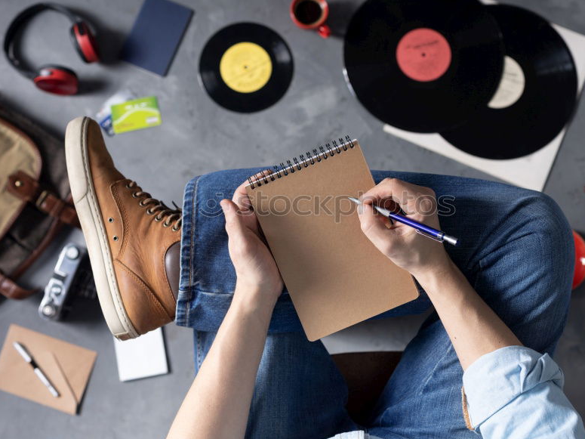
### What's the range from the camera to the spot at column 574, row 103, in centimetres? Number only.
107.5

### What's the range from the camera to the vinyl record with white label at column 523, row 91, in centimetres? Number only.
104.8

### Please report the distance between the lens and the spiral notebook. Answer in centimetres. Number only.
76.2

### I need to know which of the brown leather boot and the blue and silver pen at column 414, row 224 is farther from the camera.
brown leather boot

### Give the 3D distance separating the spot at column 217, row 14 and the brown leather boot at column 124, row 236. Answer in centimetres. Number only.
48.6

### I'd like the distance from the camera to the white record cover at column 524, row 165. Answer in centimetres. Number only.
106.6

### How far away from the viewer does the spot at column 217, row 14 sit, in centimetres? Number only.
110.2

